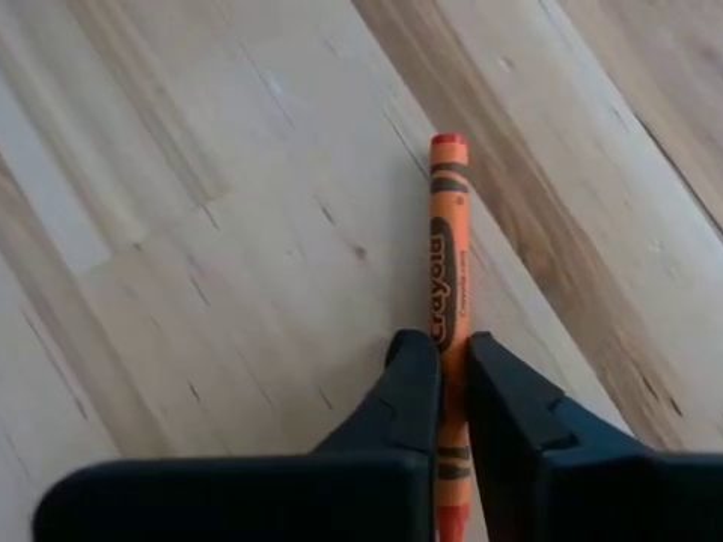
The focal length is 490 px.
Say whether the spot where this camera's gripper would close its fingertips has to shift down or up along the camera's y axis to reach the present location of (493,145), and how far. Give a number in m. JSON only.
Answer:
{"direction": "up", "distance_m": 0.046}

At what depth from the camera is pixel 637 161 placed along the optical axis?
0.102 meters

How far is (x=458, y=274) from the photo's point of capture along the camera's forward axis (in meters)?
0.097

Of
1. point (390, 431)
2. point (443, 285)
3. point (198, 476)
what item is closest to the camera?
point (198, 476)

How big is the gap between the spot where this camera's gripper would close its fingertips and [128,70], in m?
0.094

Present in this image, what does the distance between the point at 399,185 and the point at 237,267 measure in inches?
1.50

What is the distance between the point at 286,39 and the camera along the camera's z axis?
0.107 m

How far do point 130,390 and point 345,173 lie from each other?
0.062 metres

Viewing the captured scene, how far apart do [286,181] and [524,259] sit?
53 millimetres

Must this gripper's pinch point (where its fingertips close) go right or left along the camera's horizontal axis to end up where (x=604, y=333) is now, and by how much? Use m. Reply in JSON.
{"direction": "right", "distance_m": 0.030}

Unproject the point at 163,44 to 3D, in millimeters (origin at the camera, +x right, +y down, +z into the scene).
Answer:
(-42, -48, 108)

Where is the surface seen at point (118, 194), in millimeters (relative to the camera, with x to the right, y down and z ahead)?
(-50, -16, 106)

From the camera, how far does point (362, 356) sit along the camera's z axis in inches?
4.01

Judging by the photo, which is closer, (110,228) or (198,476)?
(198,476)

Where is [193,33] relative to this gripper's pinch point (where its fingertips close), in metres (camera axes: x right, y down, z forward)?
(-0.058, -0.069, 0.001)

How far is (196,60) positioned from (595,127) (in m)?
0.088

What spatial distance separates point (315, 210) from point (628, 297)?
0.070 metres

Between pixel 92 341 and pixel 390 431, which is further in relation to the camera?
pixel 92 341

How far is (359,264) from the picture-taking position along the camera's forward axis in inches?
4.07

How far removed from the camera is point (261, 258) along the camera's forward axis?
104 millimetres

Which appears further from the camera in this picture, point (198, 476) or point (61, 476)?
point (61, 476)

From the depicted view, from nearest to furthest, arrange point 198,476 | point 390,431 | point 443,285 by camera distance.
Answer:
point 198,476 < point 390,431 < point 443,285

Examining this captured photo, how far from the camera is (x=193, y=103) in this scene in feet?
0.352

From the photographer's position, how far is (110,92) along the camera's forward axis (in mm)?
108

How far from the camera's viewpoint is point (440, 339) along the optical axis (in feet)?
0.317

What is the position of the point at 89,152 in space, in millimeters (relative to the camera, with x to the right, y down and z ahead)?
(-56, -25, 107)
